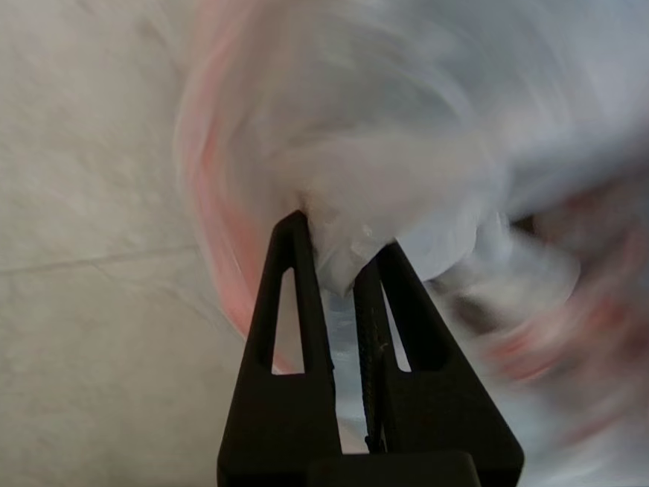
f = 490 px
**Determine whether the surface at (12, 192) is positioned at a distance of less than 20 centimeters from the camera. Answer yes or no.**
No

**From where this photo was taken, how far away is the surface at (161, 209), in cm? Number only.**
37.4

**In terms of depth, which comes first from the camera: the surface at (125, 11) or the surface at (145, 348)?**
surface at (125, 11)

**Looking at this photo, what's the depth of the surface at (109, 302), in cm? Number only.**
39.0

